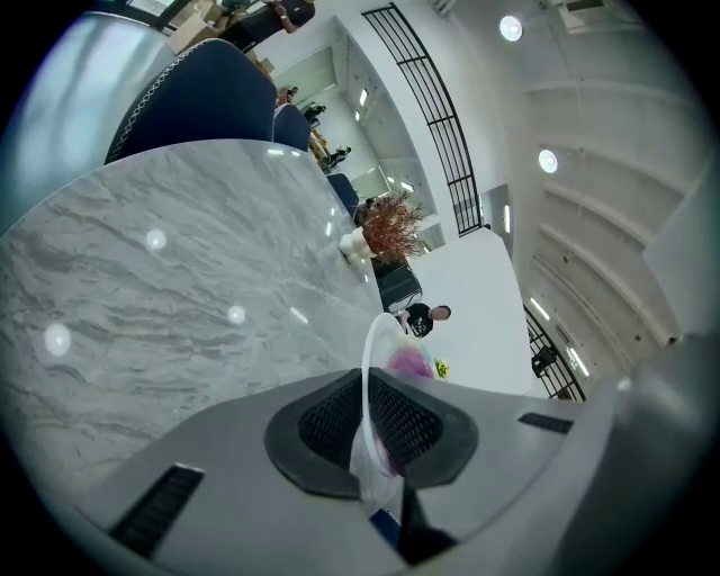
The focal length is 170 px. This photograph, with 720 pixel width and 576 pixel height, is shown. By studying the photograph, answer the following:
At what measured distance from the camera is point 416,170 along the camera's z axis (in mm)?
3730

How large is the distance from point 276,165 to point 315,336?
0.39 meters

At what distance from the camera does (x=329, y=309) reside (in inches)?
11.61

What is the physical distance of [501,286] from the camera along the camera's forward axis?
2970 mm

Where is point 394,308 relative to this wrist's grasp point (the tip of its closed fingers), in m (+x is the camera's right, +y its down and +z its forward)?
(0.660, 0.413, 3.434)

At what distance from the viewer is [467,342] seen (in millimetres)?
2635

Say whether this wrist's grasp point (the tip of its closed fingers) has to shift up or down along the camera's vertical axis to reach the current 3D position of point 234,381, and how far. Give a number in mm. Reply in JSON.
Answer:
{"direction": "down", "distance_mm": 20}

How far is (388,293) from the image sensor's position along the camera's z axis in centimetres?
346.2

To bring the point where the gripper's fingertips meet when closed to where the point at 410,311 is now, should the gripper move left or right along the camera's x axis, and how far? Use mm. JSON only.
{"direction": "right", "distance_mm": 580}

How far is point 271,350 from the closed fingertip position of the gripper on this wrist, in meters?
0.11

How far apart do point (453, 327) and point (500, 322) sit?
0.87 metres

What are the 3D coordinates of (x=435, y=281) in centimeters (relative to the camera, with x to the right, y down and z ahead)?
(170.3, -11.7, 377.9)

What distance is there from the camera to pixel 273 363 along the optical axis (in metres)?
0.15

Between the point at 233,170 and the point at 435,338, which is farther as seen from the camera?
the point at 435,338

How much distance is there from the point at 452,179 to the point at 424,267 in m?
2.43

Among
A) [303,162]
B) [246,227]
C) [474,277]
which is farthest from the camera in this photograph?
[474,277]

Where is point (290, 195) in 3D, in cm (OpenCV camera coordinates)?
(-16.2, -20.7, 34.0)

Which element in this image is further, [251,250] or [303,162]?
[303,162]

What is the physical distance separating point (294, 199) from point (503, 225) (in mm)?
7019

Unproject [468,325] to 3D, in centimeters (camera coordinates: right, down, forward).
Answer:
(195.2, 71.9, 280.8)

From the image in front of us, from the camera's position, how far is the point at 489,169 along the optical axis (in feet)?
11.10

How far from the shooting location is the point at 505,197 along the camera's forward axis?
4.01 meters

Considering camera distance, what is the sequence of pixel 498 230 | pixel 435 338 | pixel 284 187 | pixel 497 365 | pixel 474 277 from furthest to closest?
pixel 498 230, pixel 474 277, pixel 435 338, pixel 497 365, pixel 284 187

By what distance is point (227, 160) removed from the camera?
0.18 metres

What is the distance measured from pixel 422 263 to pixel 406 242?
13.726 ft

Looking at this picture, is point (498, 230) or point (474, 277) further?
point (498, 230)

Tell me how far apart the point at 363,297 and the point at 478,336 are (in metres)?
3.03
